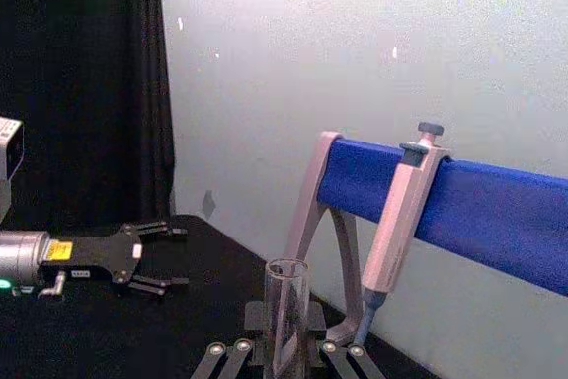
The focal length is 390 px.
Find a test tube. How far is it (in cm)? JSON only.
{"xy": [285, 289], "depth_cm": 14.0}
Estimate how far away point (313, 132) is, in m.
0.58
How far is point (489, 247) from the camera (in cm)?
26.5
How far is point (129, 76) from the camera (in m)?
0.98
